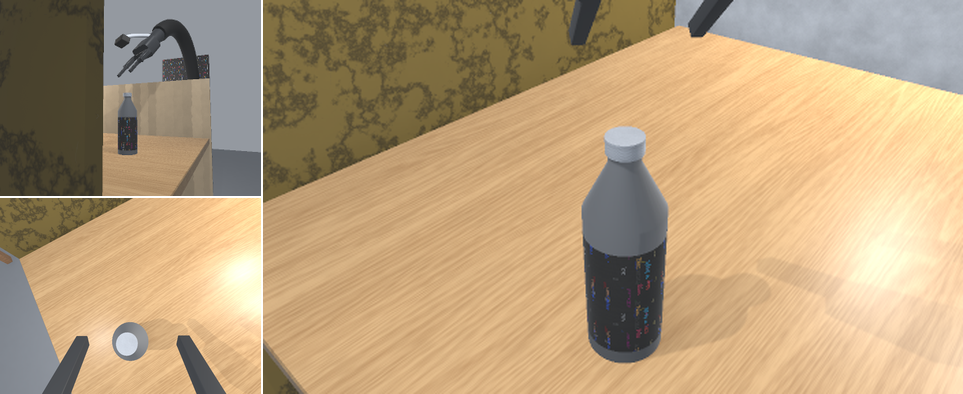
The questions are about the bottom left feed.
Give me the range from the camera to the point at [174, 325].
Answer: about 37.2 cm
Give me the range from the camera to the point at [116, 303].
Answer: about 40.4 cm
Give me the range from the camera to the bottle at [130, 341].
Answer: about 16.9 cm
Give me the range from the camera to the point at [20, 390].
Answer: about 99.7 cm
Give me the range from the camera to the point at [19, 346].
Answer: about 109.8 cm
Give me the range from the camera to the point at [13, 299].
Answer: about 123.7 cm
